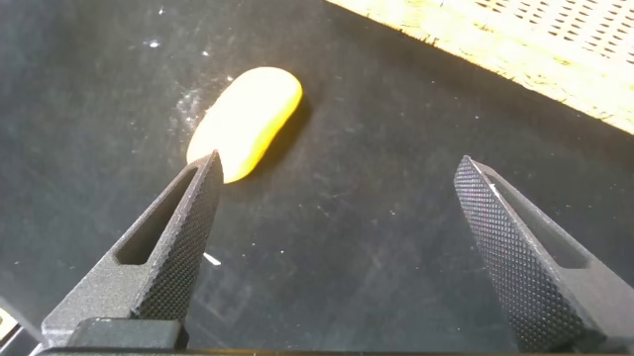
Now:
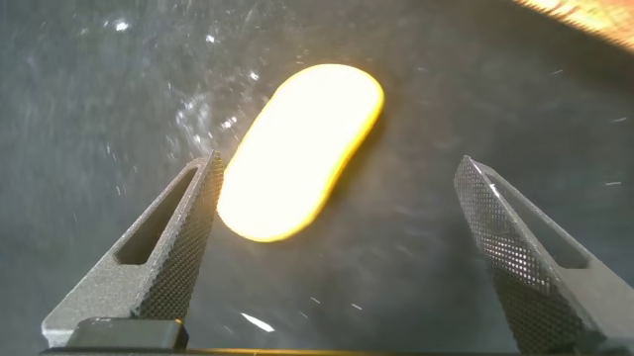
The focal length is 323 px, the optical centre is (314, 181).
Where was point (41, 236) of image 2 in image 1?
[79, 181]
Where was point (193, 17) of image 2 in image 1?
[197, 40]
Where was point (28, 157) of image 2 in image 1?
[83, 126]
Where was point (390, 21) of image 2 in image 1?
[319, 45]
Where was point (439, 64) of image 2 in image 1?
[350, 74]
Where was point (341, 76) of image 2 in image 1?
[273, 74]
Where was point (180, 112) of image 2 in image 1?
[180, 100]
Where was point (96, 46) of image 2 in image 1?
[137, 57]
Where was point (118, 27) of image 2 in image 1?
[152, 45]
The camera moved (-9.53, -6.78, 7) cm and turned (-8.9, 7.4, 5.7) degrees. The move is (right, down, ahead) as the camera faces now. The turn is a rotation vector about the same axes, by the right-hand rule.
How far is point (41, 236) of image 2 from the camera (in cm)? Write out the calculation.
In image 1: (79, 181)
Lens distortion: small
Corrected for the turn = (79, 181) rotated by (8.9, -7.4, -5.7) degrees = (5, 156)
Shift in y = 156 - 236 = -80 px
Pixels from centre = 156 - 181 = -25 px
Depth = (focal length * move down - pixels from centre * move ahead) / shift = (323 * (-6.78) - (-25) * 7) / (-80) = (-2189.94 - (-175)) / (-80) = -2014.94 / (-80) = 25.2 cm
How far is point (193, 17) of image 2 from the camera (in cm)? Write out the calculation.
In image 1: (197, 40)
Lens distortion: small
Corrected for the turn = (197, 40) rotated by (8.9, -7.4, -5.7) degrees = (116, -19)
Shift in x = 116 - 193 = -77 px
Pixels from centre = 116 - 314 = -198 px
Depth = (focal length * move right - pixels from centre * move ahead) / shift = (323 * (-9.53) - (-198) * 7) / (-77) = (-3078.19 - (-1386)) / (-77) = -1692.19 / (-77) = 22.0 cm
